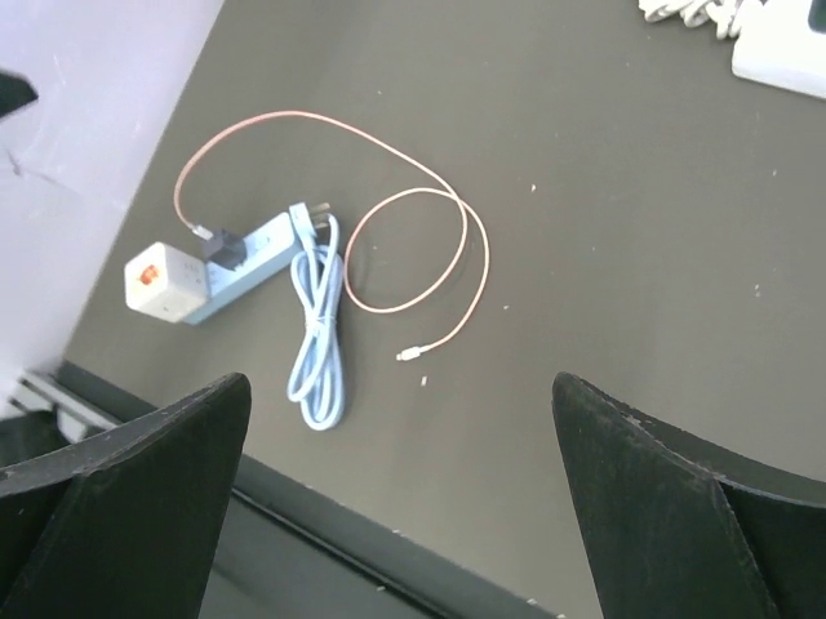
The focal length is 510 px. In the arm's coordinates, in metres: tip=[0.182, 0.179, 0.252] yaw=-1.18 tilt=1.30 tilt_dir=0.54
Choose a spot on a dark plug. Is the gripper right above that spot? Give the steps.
Dark plug: at (222, 245)
Spot straight below the gripper: (568, 462)
Error right in the picture ≈ -0.299 m
Error up in the picture ≈ 0.216 m
Picture right, in the arm's axes = (cos(yaw), sin(yaw)) = (cos(-1.18), sin(-1.18)) = (0.381, -0.925)
Picture up, in the arm's axes = (-sin(yaw), cos(yaw)) = (0.925, 0.381)
Move = error right × picture right + error up × picture up = -0.299 × (0.381, -0.925) + 0.216 × (0.925, 0.381) = (0.086, 0.359) m
Goal = tip + move = (0.182, 0.179) + (0.086, 0.359) = (0.268, 0.538) m
Length of the move = √(0.086² + 0.359²) = 0.369 m
Lined up (within 0.02 m)? 0.369 ≥ 0.02, so no
